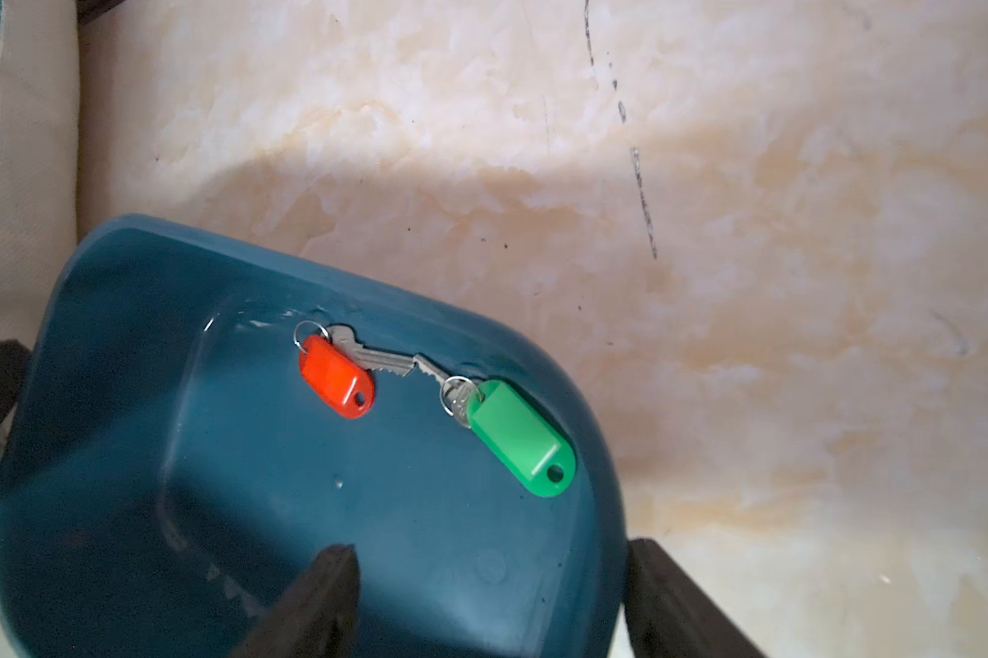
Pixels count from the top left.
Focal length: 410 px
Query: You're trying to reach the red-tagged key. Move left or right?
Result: left
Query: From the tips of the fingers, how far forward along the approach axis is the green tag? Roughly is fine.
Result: 0.06 m
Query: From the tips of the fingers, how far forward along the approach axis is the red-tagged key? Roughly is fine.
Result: 0.10 m
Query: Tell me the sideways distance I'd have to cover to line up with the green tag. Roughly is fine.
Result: 0.01 m to the right
